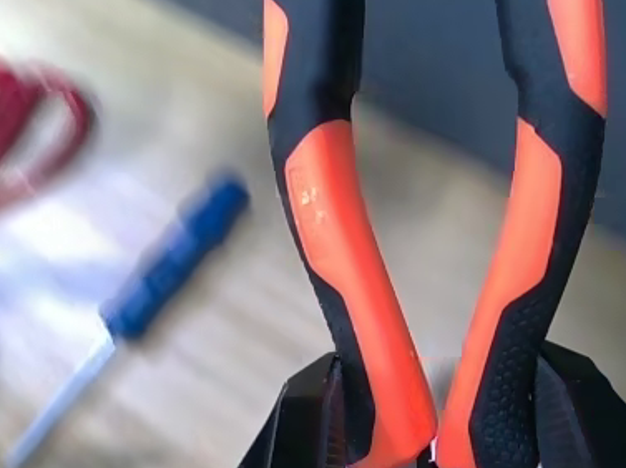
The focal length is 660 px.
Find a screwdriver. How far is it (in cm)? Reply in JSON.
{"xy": [206, 221], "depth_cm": 29.6}
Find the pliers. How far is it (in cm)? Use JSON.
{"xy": [462, 462], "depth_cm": 12.0}
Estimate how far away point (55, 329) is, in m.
0.283
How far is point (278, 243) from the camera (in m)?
0.301
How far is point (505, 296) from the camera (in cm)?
11.3
